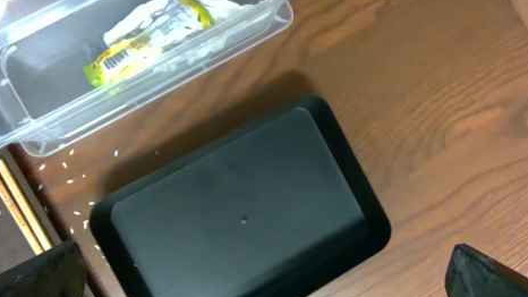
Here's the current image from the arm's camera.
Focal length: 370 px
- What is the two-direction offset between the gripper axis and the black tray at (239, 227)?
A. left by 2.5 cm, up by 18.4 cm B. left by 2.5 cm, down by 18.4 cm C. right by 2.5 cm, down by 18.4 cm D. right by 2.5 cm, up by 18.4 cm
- B. left by 2.5 cm, down by 18.4 cm
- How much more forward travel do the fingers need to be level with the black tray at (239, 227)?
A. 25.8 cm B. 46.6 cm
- A. 25.8 cm
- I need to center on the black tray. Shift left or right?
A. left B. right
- A. left
